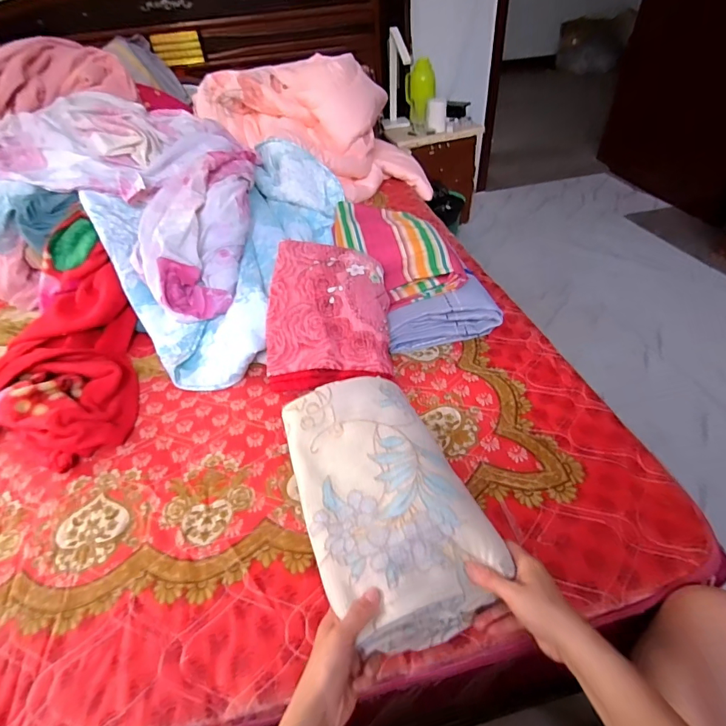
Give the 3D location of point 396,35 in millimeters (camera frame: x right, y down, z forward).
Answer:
(168, -1629, 2087)

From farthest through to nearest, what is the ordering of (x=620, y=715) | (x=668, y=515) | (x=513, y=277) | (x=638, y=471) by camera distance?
(x=513, y=277) > (x=638, y=471) > (x=668, y=515) > (x=620, y=715)

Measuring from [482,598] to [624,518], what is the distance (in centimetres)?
25.2

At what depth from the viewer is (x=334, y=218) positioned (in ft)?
3.85

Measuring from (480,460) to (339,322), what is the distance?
1.262 feet

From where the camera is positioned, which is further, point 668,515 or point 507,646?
point 668,515

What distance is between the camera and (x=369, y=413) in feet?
1.98

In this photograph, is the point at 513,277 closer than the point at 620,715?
No

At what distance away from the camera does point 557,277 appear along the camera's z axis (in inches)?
79.20

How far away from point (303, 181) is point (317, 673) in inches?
44.93

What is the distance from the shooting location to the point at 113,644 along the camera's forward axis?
0.53m

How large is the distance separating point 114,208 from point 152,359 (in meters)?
0.38

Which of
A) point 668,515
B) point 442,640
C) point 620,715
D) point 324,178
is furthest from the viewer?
point 324,178

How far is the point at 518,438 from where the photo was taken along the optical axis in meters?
0.71

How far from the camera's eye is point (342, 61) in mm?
1593

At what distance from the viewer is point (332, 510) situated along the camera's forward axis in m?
0.54

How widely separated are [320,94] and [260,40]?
983 mm

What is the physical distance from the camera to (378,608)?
0.44m

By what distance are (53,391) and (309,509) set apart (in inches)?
23.76

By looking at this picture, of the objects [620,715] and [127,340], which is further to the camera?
[127,340]

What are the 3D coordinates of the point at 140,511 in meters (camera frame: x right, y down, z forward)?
(-0.356, 0.238, 0.672)

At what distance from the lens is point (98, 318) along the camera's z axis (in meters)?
1.00

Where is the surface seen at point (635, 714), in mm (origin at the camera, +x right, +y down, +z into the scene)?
(233, 300, 359)
